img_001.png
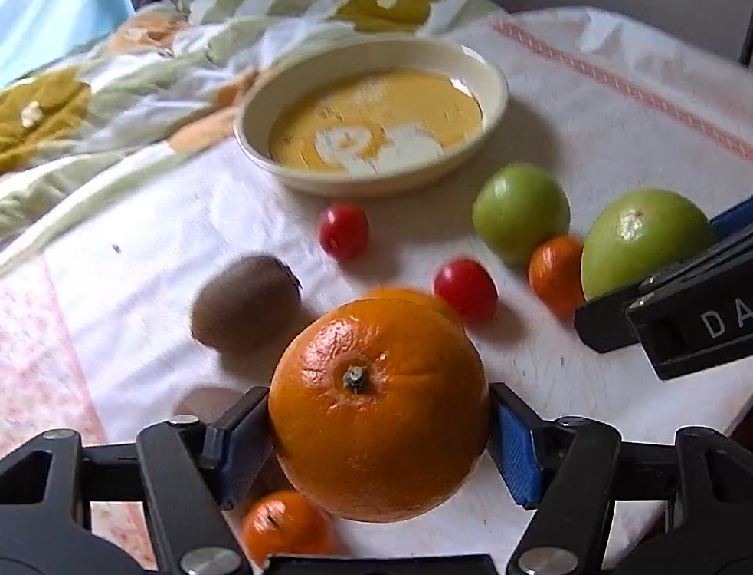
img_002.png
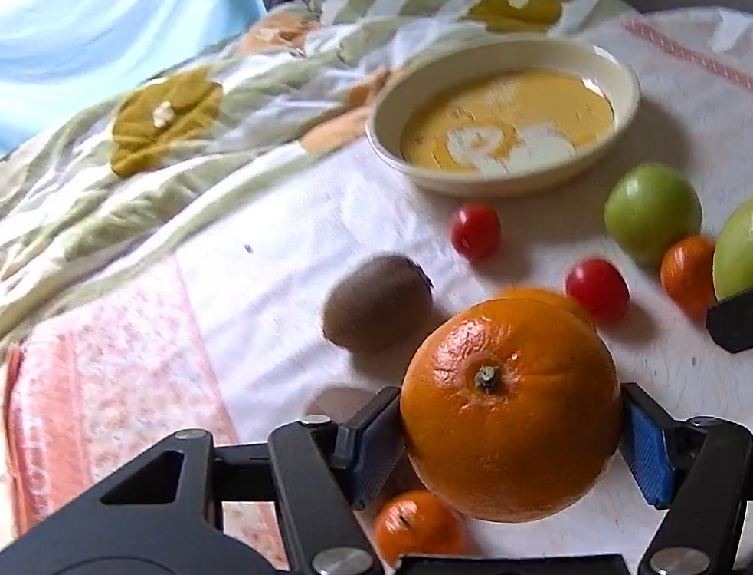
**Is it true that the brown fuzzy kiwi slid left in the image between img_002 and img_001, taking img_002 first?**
Yes

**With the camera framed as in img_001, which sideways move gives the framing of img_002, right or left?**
Left

